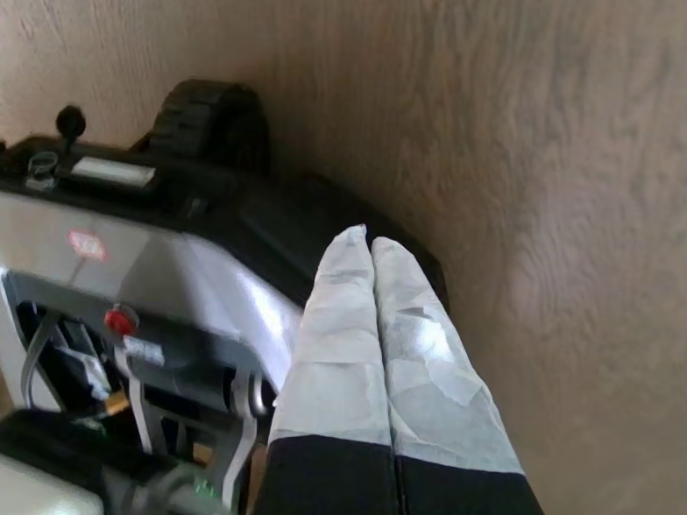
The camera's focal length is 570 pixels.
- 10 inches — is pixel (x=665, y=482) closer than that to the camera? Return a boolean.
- false
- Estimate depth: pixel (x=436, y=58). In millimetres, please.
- about 515 millimetres
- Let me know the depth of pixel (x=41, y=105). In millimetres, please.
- about 691 millimetres
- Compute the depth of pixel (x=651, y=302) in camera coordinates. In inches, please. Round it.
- about 24 inches
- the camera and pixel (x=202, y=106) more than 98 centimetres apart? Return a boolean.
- false
